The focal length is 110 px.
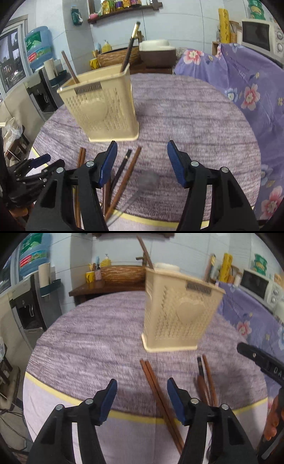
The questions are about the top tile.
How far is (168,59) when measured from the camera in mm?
590

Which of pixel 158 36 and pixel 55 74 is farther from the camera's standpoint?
pixel 158 36

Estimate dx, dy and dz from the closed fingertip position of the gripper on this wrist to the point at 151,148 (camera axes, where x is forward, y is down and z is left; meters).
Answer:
(0.096, 0.035, -0.018)

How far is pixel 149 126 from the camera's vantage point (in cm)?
27.3

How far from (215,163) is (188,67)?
0.58 m

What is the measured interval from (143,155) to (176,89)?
28.4 centimetres

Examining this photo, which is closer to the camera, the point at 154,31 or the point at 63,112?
the point at 63,112

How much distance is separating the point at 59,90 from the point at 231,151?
1.236 ft

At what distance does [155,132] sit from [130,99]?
110 mm

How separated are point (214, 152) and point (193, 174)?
167 mm

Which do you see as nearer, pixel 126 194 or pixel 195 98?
pixel 126 194

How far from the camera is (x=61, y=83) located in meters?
0.76

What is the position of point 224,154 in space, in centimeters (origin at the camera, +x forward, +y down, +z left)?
(17.4, 8.5, -17.5)

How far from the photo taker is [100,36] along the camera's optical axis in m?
0.90

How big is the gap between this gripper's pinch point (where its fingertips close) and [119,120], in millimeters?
94

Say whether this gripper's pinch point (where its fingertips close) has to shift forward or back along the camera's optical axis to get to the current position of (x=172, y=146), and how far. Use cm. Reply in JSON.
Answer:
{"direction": "back", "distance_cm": 2.4}

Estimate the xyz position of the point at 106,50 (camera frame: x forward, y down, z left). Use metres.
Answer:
(0.954, -0.662, 0.371)

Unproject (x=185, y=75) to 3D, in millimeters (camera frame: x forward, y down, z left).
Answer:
(478, -187, -210)

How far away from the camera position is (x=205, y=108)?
0.963 ft

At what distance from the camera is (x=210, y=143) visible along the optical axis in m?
0.20

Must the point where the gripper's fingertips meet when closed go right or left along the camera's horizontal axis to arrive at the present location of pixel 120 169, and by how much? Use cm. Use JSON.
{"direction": "left", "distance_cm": 4.4}

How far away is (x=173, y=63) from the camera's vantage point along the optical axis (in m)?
0.63

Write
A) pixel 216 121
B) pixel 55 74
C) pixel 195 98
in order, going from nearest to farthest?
1. pixel 216 121
2. pixel 195 98
3. pixel 55 74

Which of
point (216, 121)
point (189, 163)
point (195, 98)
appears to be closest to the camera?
point (189, 163)

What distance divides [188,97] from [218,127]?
0.510 feet

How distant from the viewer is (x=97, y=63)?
97.5cm

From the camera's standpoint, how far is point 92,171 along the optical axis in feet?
0.23
